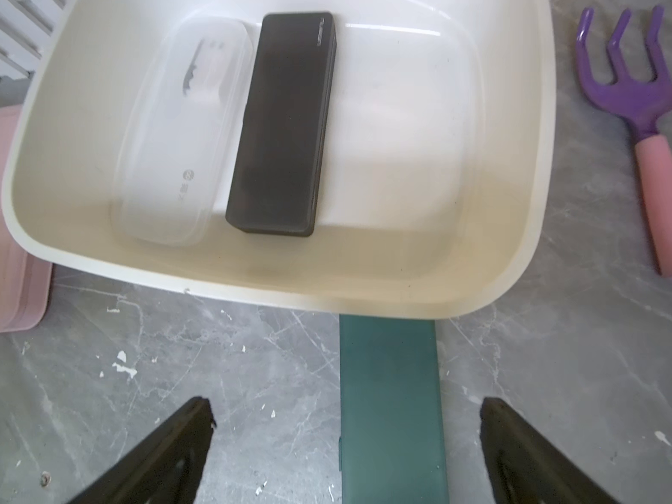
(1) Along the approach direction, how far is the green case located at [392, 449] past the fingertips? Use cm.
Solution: ~5.5 cm
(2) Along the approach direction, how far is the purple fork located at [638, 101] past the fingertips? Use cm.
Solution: ~20.5 cm
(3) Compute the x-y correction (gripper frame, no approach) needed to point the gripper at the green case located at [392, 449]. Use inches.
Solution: Right 1.4 in / down 4.4 in
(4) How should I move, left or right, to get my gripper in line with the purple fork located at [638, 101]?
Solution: Right
